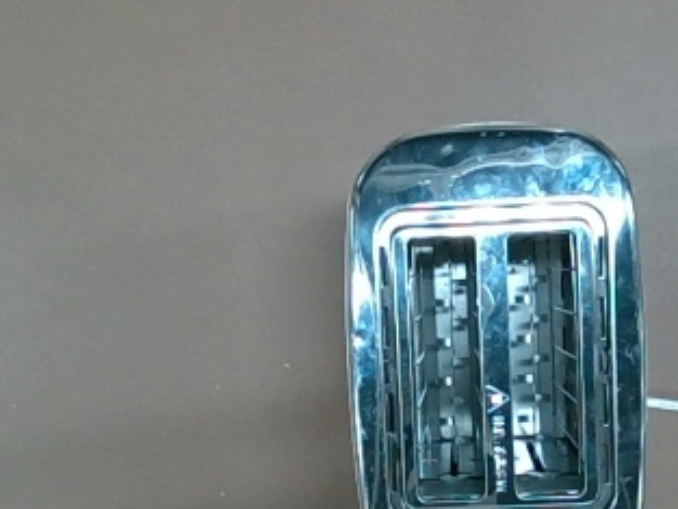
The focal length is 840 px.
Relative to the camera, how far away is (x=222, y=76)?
0.63 meters

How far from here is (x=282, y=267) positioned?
0.62 meters

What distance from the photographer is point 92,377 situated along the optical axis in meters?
0.64

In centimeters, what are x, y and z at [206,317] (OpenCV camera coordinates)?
(-9.6, 4.7, 63.2)

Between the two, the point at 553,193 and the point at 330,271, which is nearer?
the point at 553,193

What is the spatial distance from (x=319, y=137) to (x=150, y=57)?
0.448ft

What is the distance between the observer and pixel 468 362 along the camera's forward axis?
46.8cm

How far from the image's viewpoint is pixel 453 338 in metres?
0.47

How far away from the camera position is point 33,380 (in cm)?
65.0

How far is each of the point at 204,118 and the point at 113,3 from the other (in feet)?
0.35

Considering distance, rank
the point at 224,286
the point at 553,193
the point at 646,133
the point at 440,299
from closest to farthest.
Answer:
the point at 553,193, the point at 440,299, the point at 646,133, the point at 224,286

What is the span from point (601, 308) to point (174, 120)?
0.35 metres

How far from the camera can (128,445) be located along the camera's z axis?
63.9 cm

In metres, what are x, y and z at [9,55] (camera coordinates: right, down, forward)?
(-0.238, -0.144, 0.657)

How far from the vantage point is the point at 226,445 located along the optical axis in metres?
0.63

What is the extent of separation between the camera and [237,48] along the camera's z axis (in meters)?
0.63

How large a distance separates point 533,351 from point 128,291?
309mm

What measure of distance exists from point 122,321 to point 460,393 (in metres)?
0.28

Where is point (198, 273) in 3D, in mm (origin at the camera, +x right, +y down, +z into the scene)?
(-102, 16, 634)

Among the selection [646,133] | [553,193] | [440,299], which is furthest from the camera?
[646,133]

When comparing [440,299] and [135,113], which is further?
[135,113]

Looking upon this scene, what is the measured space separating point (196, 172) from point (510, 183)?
11.23 inches
